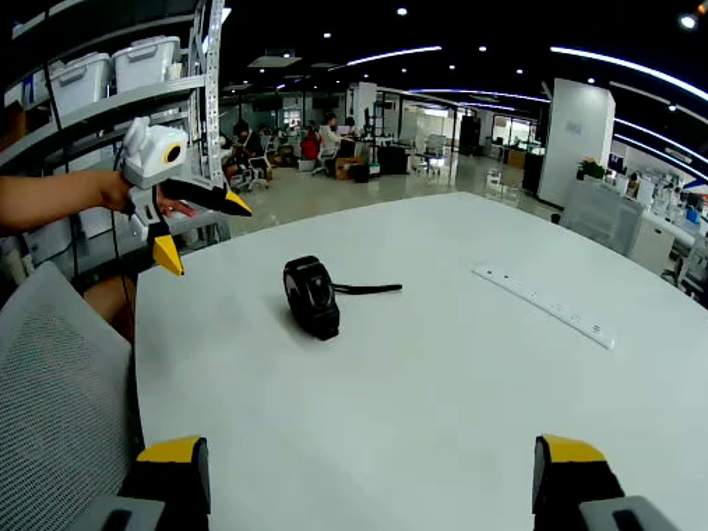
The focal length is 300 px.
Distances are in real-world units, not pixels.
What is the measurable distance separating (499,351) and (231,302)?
1.318 ft

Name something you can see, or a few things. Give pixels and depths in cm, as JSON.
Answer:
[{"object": "tape measure", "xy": [310, 296], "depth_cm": 35.0}]

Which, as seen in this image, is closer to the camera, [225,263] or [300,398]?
[300,398]

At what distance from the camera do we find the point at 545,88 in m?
3.967

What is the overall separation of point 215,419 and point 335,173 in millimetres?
4794

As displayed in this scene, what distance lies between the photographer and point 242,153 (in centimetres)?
397.5

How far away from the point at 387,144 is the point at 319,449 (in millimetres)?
5703

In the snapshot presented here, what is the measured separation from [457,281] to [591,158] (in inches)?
201.79

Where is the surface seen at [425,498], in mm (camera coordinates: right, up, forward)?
(56, -188, 180)

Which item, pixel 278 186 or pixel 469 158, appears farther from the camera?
pixel 469 158

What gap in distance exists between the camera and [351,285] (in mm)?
464

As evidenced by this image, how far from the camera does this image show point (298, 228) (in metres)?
0.727

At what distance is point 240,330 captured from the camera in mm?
380

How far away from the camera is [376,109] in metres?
5.436

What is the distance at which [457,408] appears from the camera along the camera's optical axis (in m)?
0.263

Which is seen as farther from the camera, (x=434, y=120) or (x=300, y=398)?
(x=434, y=120)

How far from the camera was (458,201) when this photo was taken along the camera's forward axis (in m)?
1.000

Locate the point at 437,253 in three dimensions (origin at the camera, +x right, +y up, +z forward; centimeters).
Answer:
(17.3, 2.7, 59.5)
